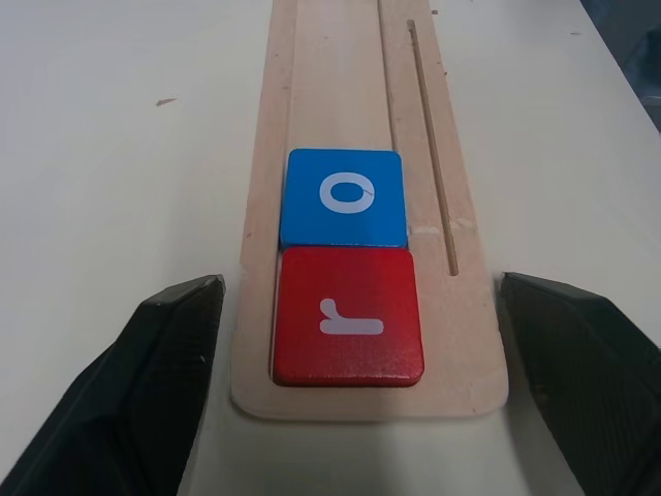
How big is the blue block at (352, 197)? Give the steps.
Physical span: about 2.8 cm
Opposite edges: (284, 198), (402, 197)
Span in pixels = sqrt((402 - 284)^2 + (198 - 197)^2) = 118 px
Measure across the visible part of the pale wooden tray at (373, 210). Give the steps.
Physical span: about 5.6 cm
Opposite edges: (247, 210), (472, 210)
Span in pixels = 472 - 247 = 225 px
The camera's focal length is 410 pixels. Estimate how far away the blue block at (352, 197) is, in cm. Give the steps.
Depth = focal length * physical span / span in pixels = 410 * 2.8 / 118 = 9.7 cm
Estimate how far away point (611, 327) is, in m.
0.07
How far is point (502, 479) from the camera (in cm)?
7.7
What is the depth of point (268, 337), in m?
0.08
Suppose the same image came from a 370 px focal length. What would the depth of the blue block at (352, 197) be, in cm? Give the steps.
Depth = focal length * physical span / span in pixels = 370 * 2.8 / 118 = 8.8 cm
